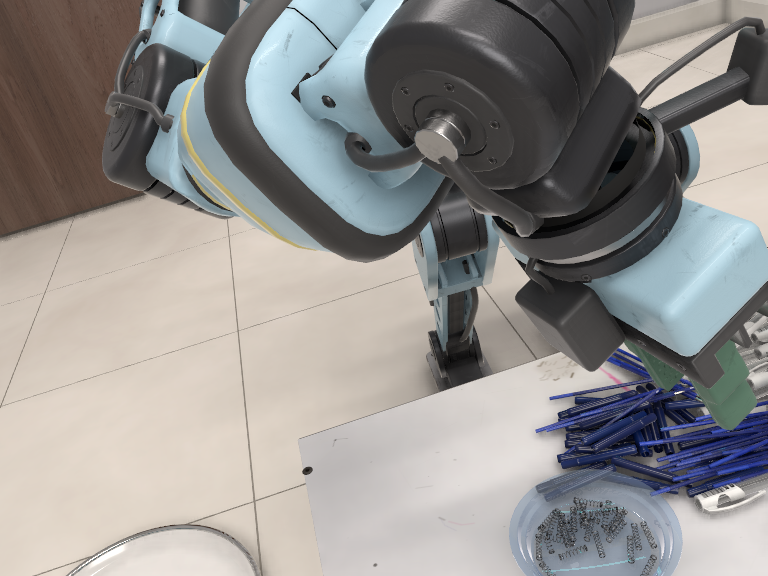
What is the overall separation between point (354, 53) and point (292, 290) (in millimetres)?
1370

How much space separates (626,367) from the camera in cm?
62.8

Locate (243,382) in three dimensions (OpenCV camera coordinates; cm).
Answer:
(-26.3, 17.7, 135.1)

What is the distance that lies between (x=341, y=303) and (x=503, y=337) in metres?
0.38

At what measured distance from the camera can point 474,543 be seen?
0.52 m

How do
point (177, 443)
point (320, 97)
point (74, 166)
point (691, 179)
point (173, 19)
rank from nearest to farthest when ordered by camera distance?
point (320, 97)
point (173, 19)
point (691, 179)
point (177, 443)
point (74, 166)

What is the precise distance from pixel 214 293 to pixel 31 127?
1.01 metres

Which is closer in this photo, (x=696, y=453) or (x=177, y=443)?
(x=696, y=453)

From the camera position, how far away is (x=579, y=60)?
0.21 meters

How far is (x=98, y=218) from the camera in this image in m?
2.29

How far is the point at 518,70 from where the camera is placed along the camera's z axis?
199 mm

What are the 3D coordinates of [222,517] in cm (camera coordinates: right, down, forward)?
(-23.9, 33.9, 106.8)

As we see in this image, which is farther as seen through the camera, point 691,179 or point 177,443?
point 177,443

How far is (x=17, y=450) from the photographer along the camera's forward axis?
132.7cm

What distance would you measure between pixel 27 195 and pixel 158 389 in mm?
1251

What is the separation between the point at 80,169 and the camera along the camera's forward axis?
90.70 inches

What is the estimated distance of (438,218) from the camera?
0.79 metres

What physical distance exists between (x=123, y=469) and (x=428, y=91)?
115.1 centimetres

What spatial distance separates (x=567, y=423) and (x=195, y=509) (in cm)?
70.7

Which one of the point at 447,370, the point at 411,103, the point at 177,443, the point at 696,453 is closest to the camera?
the point at 411,103

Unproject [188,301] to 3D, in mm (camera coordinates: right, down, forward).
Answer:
(-453, 31, 1674)

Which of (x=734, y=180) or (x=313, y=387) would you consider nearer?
(x=313, y=387)

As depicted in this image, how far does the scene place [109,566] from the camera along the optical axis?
1.03 metres
